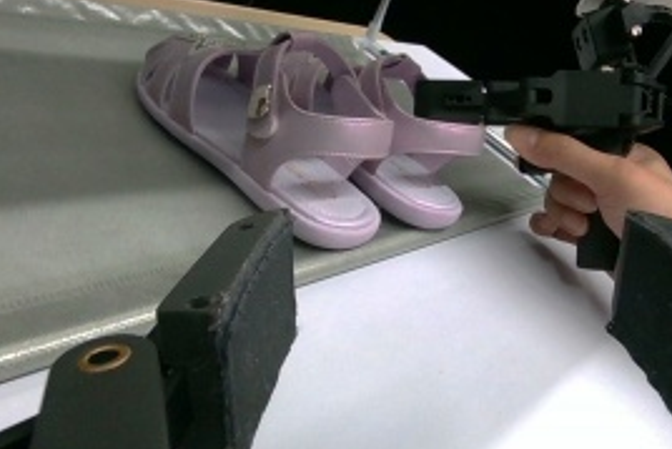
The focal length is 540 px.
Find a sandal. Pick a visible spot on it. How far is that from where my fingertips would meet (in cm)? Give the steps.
Where the fingertips would meet: pixel (458, 242), depth ≈ 11.2 cm
Sandal: pixel (289, 149), depth ≈ 23.3 cm
Ahead = object depth - fingertip depth = 23.3 - 11.2 = 12.1 cm
Right of the fingertips ≈ -6.1 cm
Down from the fingertips ≈ -3.3 cm
Total distance = sqrt(ahead^2 + right^2 + down^2) = sqrt(12.1^2 + (-6.1)^2 + (-3.3)^2) = 13.9 cm
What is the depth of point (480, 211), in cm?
35.4
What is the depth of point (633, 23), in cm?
29.4
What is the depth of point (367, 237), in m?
0.252
